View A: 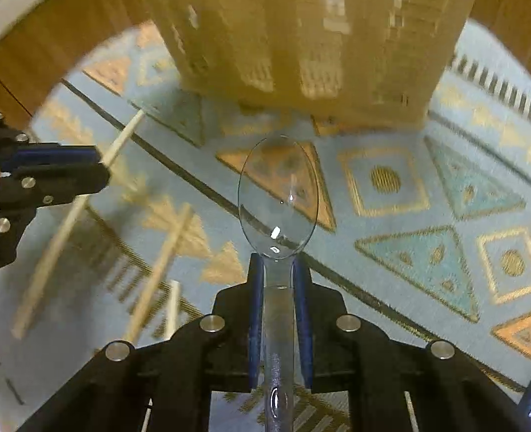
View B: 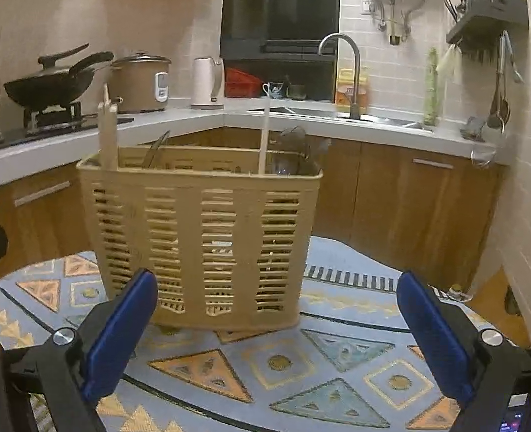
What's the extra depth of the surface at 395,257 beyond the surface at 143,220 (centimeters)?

83.9 centimeters.

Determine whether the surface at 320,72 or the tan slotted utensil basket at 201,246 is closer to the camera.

The tan slotted utensil basket at 201,246.

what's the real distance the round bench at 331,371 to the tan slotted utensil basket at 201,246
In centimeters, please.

14.4 centimeters.

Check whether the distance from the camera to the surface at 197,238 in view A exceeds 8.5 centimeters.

Yes.

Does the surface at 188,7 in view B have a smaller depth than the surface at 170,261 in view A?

No.

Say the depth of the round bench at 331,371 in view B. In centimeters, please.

22.4 centimeters.

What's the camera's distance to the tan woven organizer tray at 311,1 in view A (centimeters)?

11.5 centimeters.

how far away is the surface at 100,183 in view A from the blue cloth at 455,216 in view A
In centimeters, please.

20.9 centimeters.

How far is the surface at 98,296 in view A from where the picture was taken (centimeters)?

17.4 centimeters.

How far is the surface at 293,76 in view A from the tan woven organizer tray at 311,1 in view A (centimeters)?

5.6 centimeters.

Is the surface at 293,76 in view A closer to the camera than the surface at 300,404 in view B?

Yes.

